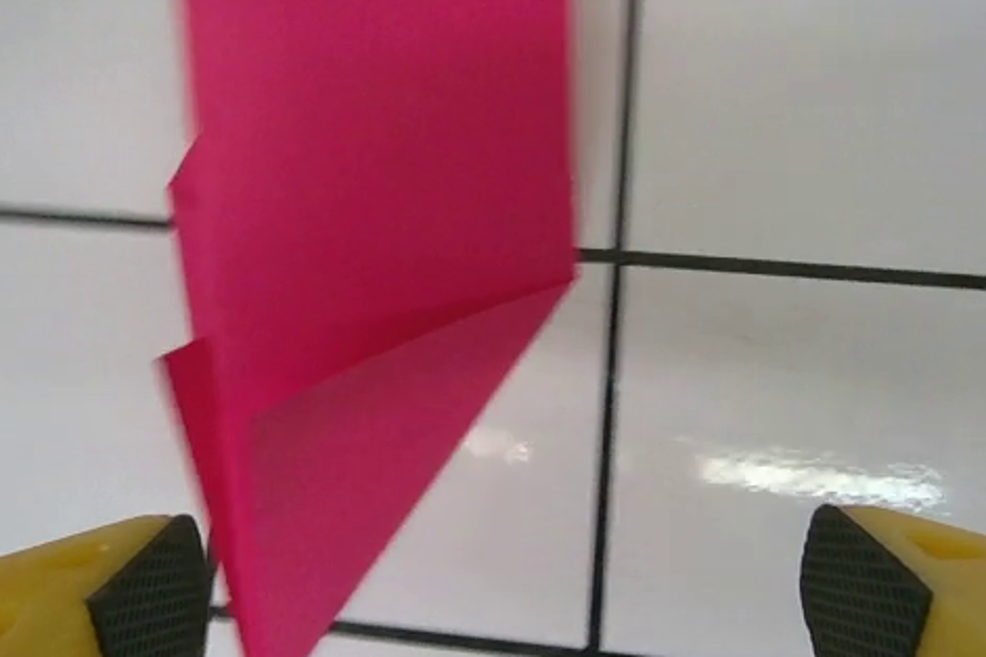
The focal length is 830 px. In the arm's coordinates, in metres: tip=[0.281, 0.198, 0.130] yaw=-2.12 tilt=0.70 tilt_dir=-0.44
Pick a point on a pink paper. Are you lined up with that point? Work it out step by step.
Pink paper: at (371, 189)
Spot straight below the gripper: (544, 491)
Gap right in the image ≈ -0.037 m
Gap up in the image ≈ 0.071 m
Image right, in the arm's axes = (cos(yaw), sin(yaw)) = (cos(-2.12), sin(-2.12)) = (-0.522, -0.853)
Image up, in the arm's axes = (-sin(yaw), cos(yaw)) = (0.853, -0.522)
Move = gap right × image right + gap up × image up = -0.037 × (-0.522, -0.853) + 0.071 × (0.853, -0.522) = (0.080, -0.006) m
Target = tip + move = (0.281, 0.198) + (0.080, -0.006) = (0.361, 0.192) m
Length of the move = √(0.080² + (-0.006)²) = 0.080 m
Lined up (within 0.02 m)? 0.080 ≥ 0.02, so no
